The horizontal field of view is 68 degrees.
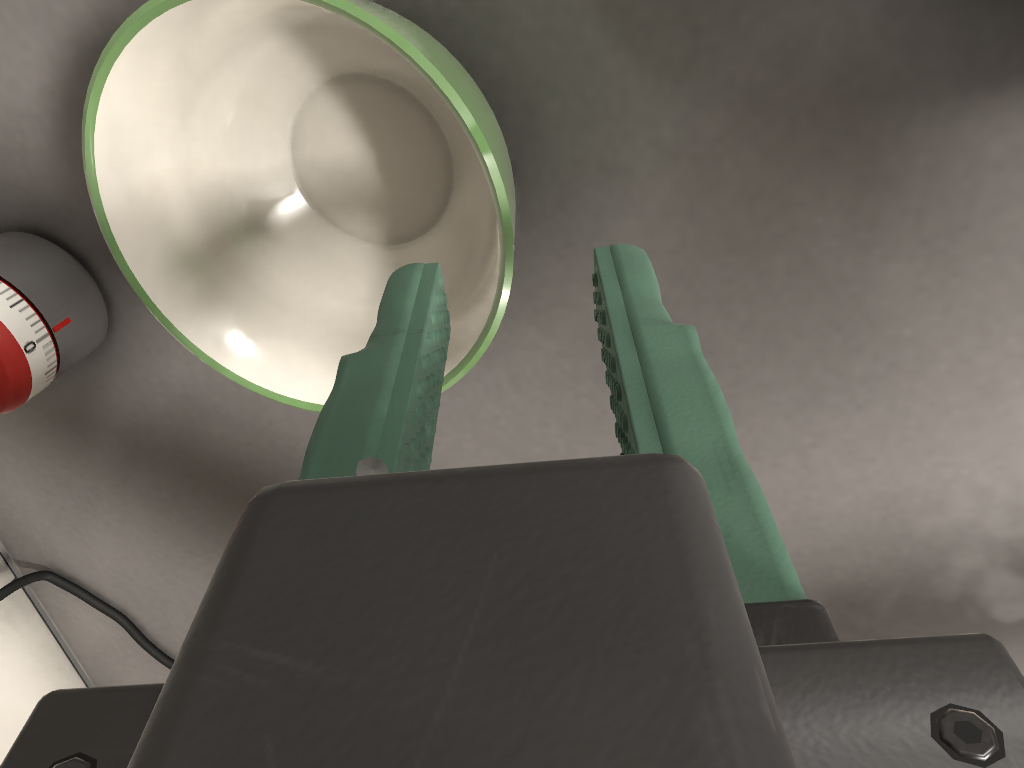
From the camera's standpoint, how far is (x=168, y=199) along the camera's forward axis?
0.829ft

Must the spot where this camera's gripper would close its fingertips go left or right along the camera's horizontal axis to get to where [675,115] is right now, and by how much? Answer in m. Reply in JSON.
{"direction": "right", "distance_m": 0.050}

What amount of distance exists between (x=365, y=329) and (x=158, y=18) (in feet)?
0.388

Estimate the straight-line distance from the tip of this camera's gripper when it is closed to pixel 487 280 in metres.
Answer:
0.080

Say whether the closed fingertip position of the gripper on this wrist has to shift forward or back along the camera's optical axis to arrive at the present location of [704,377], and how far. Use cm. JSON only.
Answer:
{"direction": "back", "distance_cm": 5.3}

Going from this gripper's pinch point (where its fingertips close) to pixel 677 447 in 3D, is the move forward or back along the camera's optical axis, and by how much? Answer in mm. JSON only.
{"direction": "back", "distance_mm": 66}

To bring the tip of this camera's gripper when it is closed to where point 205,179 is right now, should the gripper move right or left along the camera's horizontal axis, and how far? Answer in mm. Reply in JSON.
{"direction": "left", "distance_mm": 108}

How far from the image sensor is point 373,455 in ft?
0.350

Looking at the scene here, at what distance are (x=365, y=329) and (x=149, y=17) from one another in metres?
0.119

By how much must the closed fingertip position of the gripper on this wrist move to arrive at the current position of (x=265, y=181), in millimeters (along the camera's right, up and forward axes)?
(-91, 52, 108)

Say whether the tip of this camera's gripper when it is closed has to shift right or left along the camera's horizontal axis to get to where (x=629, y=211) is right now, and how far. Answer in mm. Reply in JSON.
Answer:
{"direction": "right", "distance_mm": 39}

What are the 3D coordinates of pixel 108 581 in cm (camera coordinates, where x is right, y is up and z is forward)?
(-24.9, -12.2, 47.1)

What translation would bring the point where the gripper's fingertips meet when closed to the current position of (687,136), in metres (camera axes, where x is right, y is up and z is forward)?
(0.055, 0.059, 0.079)

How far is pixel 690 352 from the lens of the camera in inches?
4.78

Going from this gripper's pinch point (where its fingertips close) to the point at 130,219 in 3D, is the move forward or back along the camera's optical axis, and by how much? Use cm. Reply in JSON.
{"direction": "forward", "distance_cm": 7.4}

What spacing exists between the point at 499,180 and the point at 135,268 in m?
0.127

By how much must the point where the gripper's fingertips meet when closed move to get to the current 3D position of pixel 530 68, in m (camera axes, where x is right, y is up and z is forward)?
(0.004, 0.081, 0.078)

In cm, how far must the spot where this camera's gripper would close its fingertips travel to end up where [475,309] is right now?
8.0

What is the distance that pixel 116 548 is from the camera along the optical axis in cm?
44.9

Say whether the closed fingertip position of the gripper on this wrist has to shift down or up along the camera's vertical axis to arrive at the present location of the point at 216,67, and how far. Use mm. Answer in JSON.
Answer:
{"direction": "up", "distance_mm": 79}
